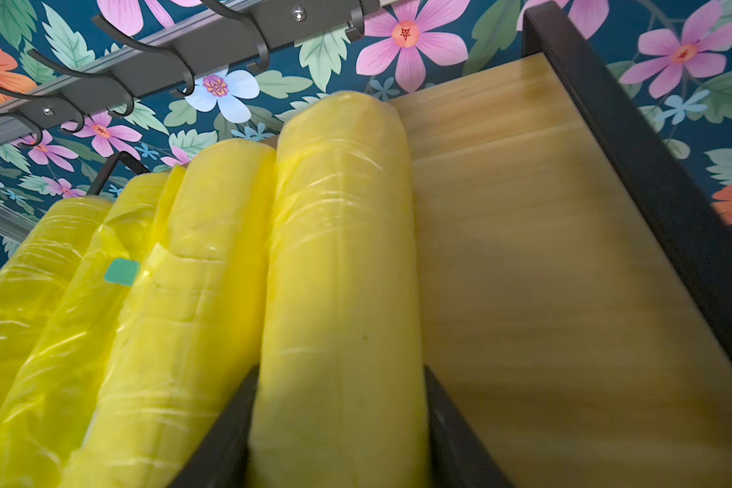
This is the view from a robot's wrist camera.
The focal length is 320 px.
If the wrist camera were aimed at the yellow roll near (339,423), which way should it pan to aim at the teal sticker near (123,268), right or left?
left

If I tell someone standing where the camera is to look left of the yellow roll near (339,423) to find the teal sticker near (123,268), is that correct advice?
yes

